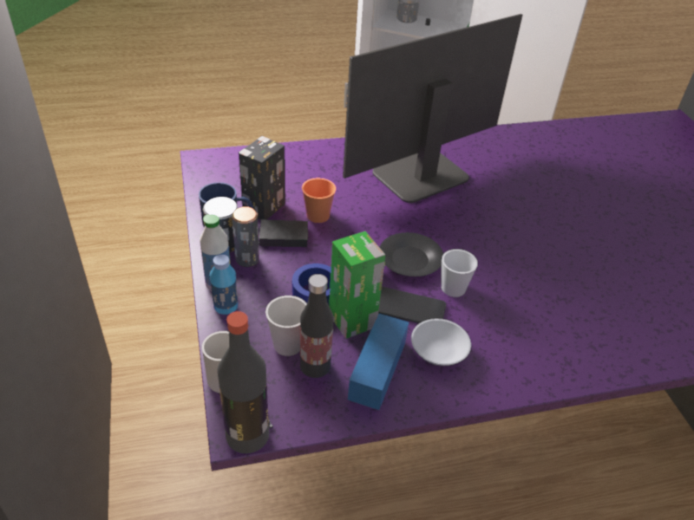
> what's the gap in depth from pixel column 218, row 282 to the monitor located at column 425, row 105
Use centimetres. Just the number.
29
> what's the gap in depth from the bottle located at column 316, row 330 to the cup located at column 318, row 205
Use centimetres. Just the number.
39
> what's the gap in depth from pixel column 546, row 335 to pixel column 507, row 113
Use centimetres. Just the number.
141
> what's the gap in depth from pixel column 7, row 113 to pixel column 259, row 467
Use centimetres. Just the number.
69
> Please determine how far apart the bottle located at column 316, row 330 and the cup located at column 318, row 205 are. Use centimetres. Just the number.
46
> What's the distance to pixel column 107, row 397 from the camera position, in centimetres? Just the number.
215
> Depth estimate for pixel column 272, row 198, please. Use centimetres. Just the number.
160
